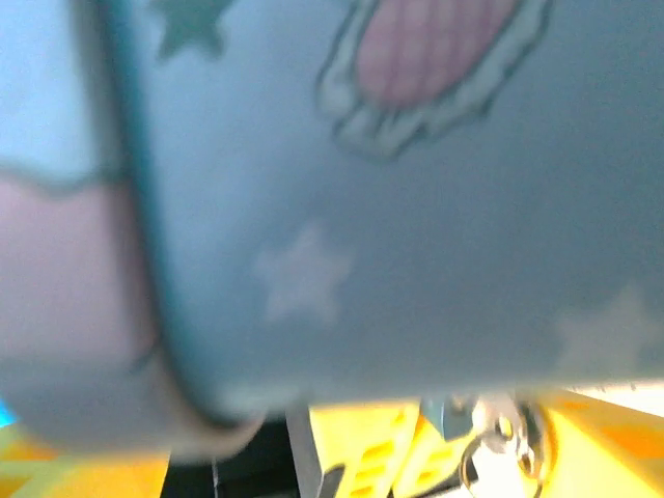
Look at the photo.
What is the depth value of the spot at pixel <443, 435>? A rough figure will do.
Approximately 9 centimeters.
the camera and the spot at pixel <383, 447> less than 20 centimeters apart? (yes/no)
Yes.
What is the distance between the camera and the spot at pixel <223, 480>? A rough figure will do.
14 centimeters or so.
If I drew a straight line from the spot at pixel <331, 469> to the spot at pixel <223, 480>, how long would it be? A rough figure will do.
It comes to 6 centimeters.
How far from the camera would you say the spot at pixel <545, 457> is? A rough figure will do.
7 centimeters from the camera.
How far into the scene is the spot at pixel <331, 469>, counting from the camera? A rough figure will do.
Estimated at 10 centimeters.
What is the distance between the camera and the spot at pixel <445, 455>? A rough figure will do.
12 centimeters from the camera.
